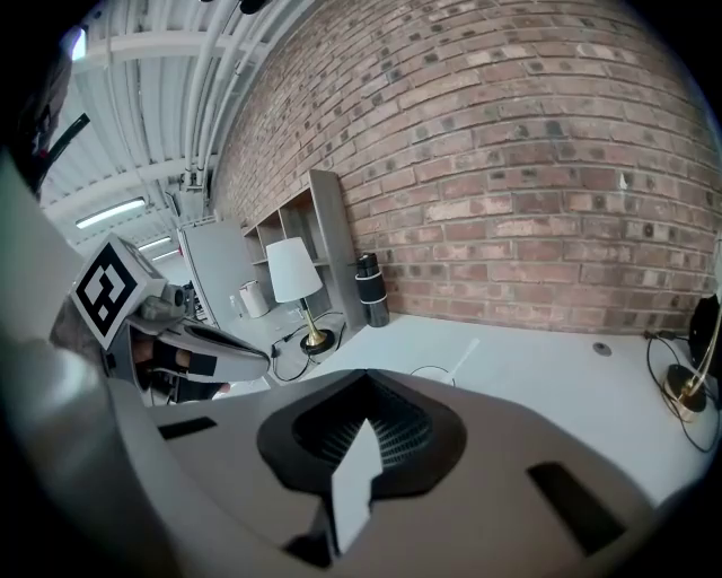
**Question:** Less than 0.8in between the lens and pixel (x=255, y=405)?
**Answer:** No

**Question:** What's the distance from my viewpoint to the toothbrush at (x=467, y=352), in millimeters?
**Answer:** About 386mm.

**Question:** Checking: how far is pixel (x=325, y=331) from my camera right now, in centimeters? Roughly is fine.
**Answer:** The camera is 62cm from pixel (x=325, y=331).

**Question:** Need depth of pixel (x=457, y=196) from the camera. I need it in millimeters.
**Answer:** It's roughly 382mm from the lens.

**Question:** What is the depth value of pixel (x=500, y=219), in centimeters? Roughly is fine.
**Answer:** 34cm or so.

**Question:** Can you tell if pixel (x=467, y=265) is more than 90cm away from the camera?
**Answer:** No

